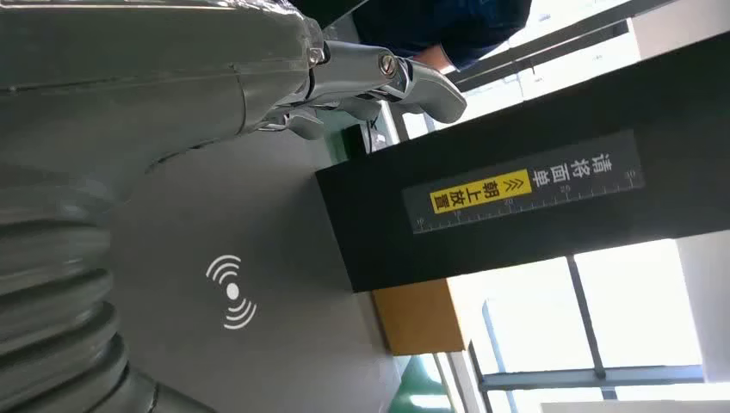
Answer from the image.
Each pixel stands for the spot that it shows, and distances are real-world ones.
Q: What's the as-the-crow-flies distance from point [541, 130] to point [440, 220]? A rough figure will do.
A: 13 centimeters
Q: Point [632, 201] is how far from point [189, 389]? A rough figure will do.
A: 38 centimeters
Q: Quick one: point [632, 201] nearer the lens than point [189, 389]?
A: no
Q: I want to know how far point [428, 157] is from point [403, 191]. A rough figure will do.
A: 5 centimeters
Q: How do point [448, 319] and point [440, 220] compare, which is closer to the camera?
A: point [440, 220]
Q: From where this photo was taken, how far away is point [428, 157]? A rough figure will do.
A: 38 centimeters
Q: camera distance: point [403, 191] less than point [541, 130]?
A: no
